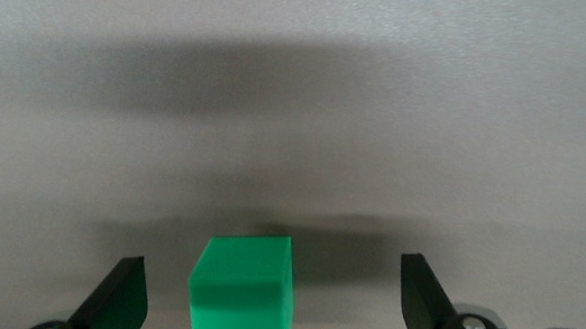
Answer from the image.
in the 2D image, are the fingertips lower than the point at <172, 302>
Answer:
no
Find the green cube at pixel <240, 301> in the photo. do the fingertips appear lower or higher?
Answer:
higher
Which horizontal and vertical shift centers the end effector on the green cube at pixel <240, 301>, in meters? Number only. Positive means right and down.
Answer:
[-0.01, 0.01]
